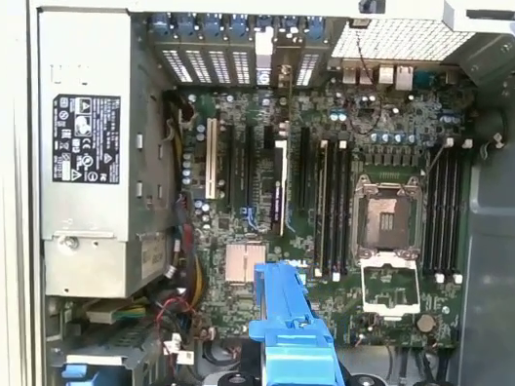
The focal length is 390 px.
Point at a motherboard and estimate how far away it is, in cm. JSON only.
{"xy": [333, 180], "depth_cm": 43.4}
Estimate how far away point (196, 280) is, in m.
0.378
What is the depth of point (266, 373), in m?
0.104
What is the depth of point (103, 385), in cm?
33.0
